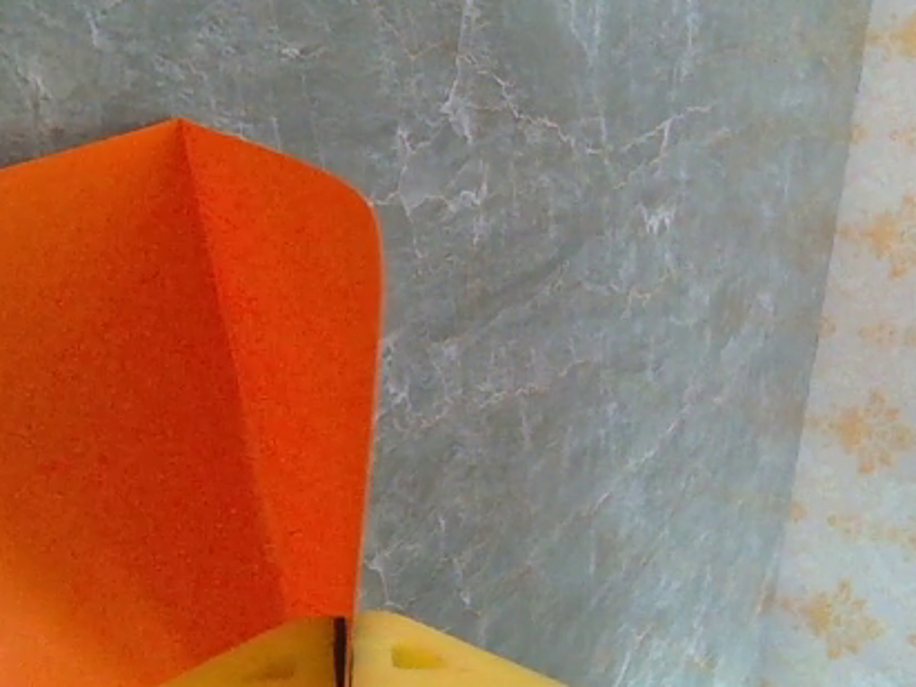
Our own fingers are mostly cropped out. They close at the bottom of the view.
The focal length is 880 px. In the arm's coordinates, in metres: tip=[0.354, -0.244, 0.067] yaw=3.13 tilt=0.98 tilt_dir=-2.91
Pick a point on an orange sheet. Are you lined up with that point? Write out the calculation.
Orange sheet: pixel (12, 441)
Where the gripper would land, going straight down: (85, 540)
Offset right in the picture ~ -0.008 m
Offset up in the picture ~ 0.017 m
Picture right, in the arm's axes = (cos(yaw), sin(yaw)) = (cos(3.13), sin(3.13)) = (-1.000, 0.012)
Picture up, in the arm's axes = (-sin(yaw), cos(yaw)) = (-0.012, -1.000)
Move = offset right * picture right + offset up * picture up = -0.008 * (-1.000, 0.012) + 0.017 * (-0.012, -1.000) = (0.008, -0.017) m
Goal = tip + move = (0.354, -0.244) + (0.008, -0.017) = (0.362, -0.261) m
Length of the move = sqrt(0.008**2 + (-0.017)**2) = 0.019 m
Lined up (within 0.02 m)? 0.019 < 0.02, so yes
